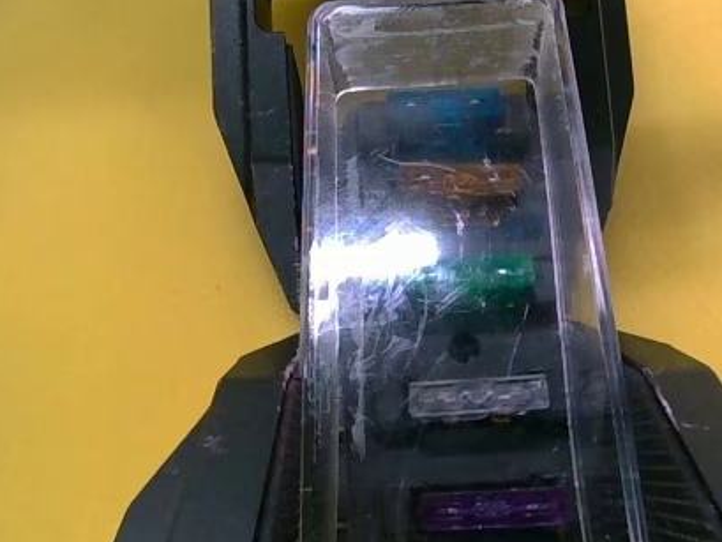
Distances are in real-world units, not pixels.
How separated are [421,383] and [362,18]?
5.2 cm

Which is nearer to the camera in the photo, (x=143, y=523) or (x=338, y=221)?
(x=143, y=523)

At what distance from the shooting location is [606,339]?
83 millimetres

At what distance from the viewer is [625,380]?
83 mm

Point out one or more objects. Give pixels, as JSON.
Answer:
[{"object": "clear cover", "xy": [472, 188]}]

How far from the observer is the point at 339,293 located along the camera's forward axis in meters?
0.089

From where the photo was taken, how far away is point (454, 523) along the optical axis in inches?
3.03

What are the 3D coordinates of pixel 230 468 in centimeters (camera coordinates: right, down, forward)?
(-1.3, 1.9, 6.8)

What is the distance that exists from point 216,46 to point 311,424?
72 millimetres

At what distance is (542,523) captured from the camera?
0.249 feet

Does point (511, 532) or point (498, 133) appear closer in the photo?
point (511, 532)

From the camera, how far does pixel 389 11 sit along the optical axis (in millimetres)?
98

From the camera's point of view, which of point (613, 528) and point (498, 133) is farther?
point (498, 133)

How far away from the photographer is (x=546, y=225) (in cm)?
9.3

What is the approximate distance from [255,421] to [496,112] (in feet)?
0.187

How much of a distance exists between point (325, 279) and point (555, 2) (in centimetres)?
5.1

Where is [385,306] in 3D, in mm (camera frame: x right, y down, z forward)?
(3, 5, 89)

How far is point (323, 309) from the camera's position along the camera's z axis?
88 mm
